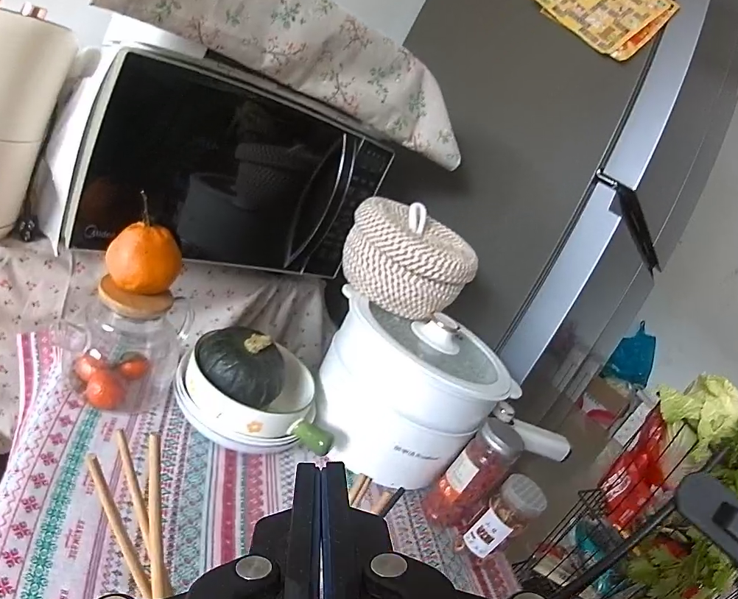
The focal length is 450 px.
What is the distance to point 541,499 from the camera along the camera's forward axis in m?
0.469

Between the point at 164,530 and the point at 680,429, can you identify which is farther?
the point at 680,429

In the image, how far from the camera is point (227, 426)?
0.447 metres

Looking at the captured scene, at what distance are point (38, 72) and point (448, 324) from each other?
596 millimetres

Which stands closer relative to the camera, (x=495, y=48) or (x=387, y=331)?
(x=387, y=331)

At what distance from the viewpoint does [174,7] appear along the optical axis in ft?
1.147

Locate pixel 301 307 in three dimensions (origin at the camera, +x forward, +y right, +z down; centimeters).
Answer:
(84.0, -12.6, 1.4)

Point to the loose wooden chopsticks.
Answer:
(155, 511)

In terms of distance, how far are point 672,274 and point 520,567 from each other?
8.585ft

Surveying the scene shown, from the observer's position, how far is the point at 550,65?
2.422 ft

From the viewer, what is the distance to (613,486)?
56.0 centimetres

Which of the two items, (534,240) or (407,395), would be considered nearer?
(407,395)

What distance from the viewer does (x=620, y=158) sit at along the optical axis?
0.657m

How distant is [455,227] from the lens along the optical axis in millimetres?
863

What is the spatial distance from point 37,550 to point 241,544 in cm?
19.2

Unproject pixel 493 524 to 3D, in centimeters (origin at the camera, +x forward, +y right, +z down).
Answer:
(46.2, 15.0, 25.3)

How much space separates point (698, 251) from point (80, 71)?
317.6 centimetres

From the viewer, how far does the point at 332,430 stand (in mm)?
535
